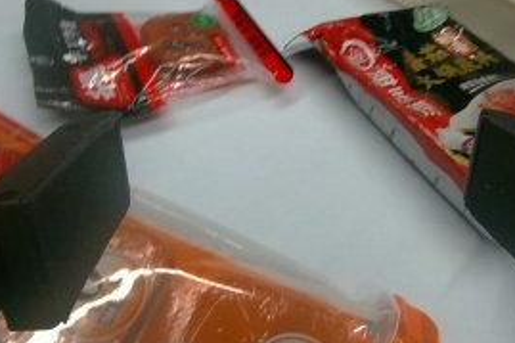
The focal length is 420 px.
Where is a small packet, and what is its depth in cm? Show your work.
Pixel: (121, 60)
Edges: (30, 56), (275, 48)
Span in the image = sqrt((275 - 30)^2 + (56 - 48)^2) = 245 px
Actual span ≈ 15.1 cm
Distance = focal length * actual span / span in the image = 420 * 15.1 / 245 = 25.9 cm
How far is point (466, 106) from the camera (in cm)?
26.2
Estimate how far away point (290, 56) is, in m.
0.314
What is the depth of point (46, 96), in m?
0.229
